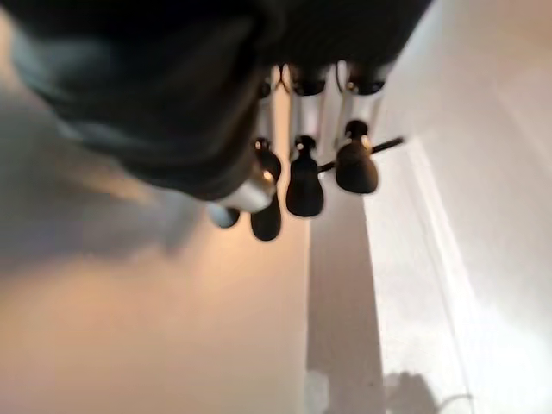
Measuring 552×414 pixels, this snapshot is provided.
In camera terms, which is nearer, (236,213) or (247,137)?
(247,137)

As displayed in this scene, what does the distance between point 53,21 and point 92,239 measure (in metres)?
0.101

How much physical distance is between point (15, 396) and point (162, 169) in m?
0.100

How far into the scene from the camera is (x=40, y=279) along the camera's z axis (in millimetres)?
108

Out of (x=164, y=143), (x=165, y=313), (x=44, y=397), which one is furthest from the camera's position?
(x=165, y=313)

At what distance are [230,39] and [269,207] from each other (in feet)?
0.246

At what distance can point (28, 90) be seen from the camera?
0.122m

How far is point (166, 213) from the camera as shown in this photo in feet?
0.511

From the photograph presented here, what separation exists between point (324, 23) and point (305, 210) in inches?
3.01

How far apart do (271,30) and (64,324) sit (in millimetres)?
128

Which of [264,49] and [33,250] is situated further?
[33,250]

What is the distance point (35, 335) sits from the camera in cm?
10.2

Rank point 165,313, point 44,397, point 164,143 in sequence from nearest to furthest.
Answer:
point 164,143 < point 44,397 < point 165,313

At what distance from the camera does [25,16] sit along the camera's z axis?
0.141 ft

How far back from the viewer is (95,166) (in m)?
0.134

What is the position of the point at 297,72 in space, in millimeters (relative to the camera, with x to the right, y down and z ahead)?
(15, -65, 121)

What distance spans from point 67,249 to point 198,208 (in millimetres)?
74

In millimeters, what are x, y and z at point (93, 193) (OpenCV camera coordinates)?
(-81, -13, 130)

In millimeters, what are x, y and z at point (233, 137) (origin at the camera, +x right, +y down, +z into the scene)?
(-8, -21, 70)

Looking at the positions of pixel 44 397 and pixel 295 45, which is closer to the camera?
pixel 295 45

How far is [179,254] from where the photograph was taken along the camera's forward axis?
0.512 feet

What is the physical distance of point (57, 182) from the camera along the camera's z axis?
12.1cm

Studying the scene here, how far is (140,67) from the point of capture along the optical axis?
0.169 feet
